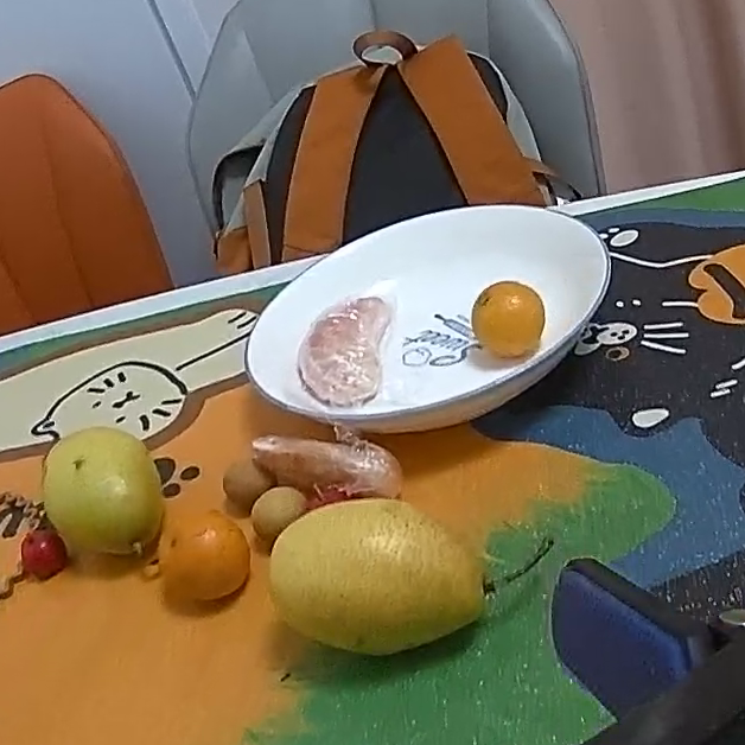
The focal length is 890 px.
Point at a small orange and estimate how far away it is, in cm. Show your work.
Pixel: (507, 319)
Edge pixels: (500, 356), (515, 281)
Apparent size = √((515 − 500)² + (356 − 281)²) = 76 px
Actual size ≈ 3.8 cm
Depth = focal length × actual size / apparent size = 890 × 3.8 / 76 = 44.5 cm
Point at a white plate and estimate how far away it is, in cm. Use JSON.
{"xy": [427, 266], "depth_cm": 53.7}
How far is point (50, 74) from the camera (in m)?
1.237
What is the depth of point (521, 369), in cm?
38.2
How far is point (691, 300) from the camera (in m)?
0.439
